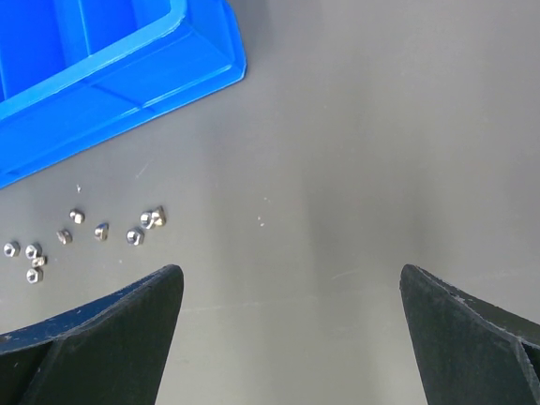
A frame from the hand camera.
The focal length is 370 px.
Question: For the slowest grab of the blue tray at 95,66, should the gripper parked at the left or right edge of the picture be used?
Answer: right

Question: Sweeping the nut at 134,234 farther from the tiny screw at 34,250: fingers go on which side of the nut at 134,234, left or right, in the camera view?
Answer: left

Question: If this picture were projected onto a translucent screen, which side would the blue tray at 95,66 be on for someone watching from behind it: left or right?
Answer: right

Question: For a person standing where the camera is and facing the same way, which hand, left or right, is nearer to the tiny screw at 34,250?
Answer: left

Question: After the wrist spins the camera 360 degrees about its viewing axis, where does the nut at 134,234 appear, right or left?
Answer: left

